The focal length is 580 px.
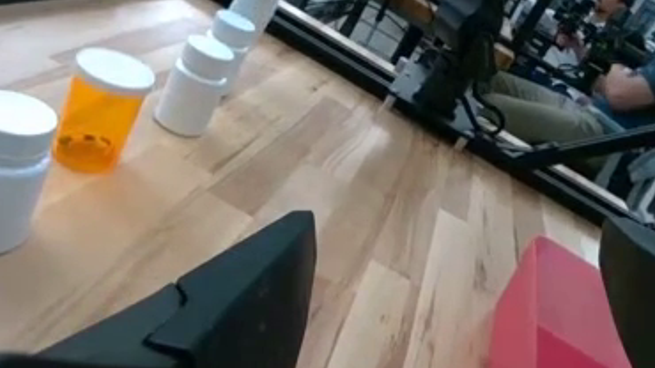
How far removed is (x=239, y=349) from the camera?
7.5 cm

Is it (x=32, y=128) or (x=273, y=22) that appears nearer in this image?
(x=32, y=128)

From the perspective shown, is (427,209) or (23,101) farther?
(427,209)

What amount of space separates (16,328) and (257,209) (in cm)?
17.8

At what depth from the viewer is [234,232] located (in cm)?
39.4

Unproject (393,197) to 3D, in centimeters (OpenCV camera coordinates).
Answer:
(6.4, 1.2, 53.9)

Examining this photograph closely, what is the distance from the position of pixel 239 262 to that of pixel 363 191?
437mm

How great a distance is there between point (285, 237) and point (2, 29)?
467 mm

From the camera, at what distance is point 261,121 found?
1.783ft

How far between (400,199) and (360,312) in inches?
7.21

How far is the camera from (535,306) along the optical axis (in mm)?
345

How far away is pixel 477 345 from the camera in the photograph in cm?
40.5

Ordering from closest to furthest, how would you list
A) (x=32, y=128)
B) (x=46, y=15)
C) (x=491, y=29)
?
(x=32, y=128) < (x=46, y=15) < (x=491, y=29)

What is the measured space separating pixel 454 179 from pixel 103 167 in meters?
0.38

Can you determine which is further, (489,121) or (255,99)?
(489,121)

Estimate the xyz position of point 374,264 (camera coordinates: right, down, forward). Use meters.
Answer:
(0.037, 0.060, 0.434)

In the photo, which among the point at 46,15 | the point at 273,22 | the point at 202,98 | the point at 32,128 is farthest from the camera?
the point at 273,22

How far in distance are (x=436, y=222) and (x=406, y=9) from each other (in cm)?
132.1

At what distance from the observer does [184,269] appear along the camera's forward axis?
0.35m

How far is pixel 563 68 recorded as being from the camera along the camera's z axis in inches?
82.66

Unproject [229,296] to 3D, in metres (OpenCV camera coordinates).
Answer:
(-0.012, 0.014, 0.075)

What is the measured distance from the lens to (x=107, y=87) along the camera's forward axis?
1.136ft

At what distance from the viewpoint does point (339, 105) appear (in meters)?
0.67
